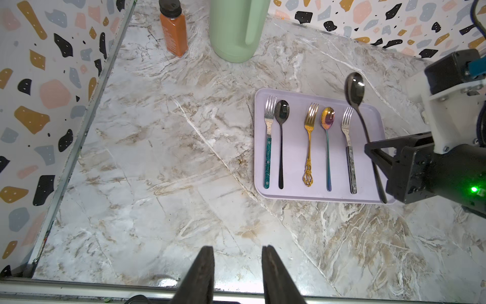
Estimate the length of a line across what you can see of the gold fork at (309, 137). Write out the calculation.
Actual size ≈ 20.2 cm
Edges: (306, 185), (312, 103)
Size in the image = √((312 − 306)² + (185 − 103)²) = 82 px
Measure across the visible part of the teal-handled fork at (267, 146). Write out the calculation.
Actual size ≈ 22.3 cm
Edges: (264, 185), (271, 95)
Size in the image = √((271 − 264)² + (185 − 95)²) = 90 px
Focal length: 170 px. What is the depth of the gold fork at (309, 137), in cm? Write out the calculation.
Depth = focal length × actual size / size in the image = 170 × 20.2 / 82 = 41.9 cm
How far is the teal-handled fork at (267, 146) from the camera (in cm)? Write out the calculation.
Depth = focal length × actual size / size in the image = 170 × 22.3 / 90 = 42.1 cm
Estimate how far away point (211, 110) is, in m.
0.41
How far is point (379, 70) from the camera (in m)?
0.55
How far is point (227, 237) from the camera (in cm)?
34.5
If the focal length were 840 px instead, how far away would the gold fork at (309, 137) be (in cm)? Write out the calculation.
Depth = focal length × actual size / size in the image = 840 × 20.2 / 82 = 206.9 cm
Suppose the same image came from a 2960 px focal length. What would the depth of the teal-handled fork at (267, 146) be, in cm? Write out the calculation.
Depth = focal length × actual size / size in the image = 2960 × 22.3 / 90 = 733.4 cm
